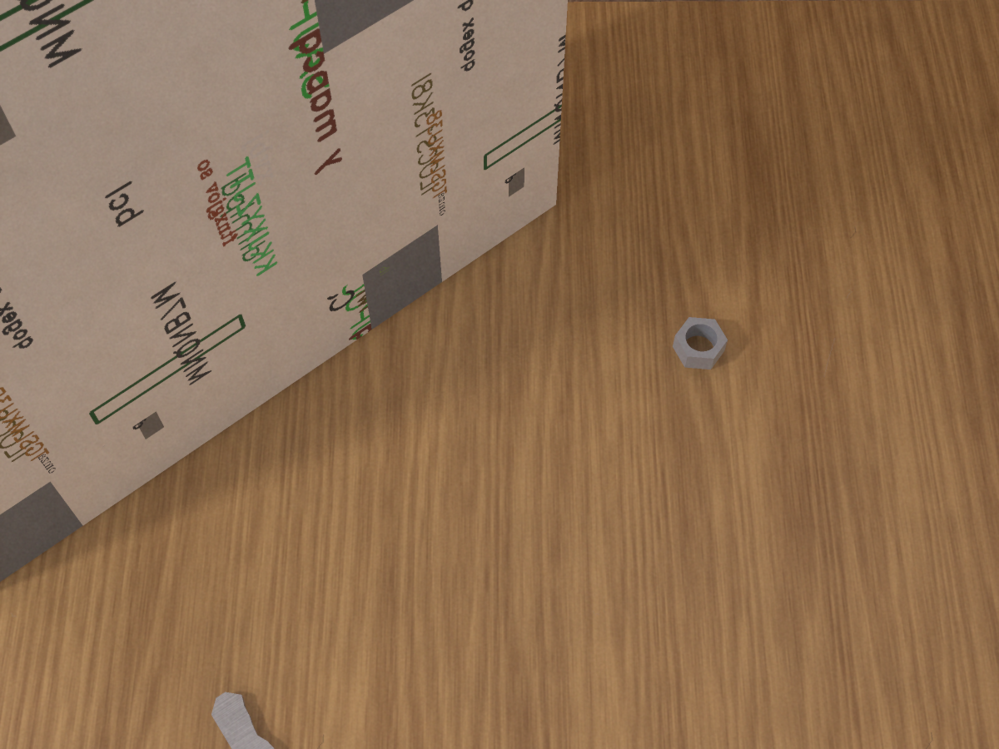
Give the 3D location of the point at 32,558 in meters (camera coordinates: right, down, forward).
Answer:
(-0.123, 0.049, 0.358)

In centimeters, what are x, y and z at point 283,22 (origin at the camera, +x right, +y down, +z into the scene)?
(-4.3, -7.1, 27.3)

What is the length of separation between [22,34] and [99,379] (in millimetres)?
107

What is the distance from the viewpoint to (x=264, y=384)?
373 mm

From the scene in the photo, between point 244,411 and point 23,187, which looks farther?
point 244,411

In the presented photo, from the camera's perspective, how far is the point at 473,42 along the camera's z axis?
32.2cm

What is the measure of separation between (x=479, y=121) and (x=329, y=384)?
8.8 centimetres

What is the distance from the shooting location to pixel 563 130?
0.426 m

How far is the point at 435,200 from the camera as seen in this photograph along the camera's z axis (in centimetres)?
36.3

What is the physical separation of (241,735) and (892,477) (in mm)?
185

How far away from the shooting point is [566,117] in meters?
0.429

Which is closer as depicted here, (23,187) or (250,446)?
(23,187)

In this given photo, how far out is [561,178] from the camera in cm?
41.7

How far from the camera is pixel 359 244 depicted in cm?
35.3

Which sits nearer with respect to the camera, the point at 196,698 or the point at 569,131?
the point at 196,698

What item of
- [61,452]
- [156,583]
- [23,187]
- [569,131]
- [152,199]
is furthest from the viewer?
[569,131]

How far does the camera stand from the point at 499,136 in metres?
0.361

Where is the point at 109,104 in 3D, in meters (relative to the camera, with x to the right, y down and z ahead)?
(-0.074, -0.051, 0.257)

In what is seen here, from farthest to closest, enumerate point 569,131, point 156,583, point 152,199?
point 569,131 > point 156,583 > point 152,199

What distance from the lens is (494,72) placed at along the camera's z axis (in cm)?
33.7

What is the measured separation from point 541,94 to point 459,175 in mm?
30

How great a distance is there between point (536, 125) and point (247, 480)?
0.409ft
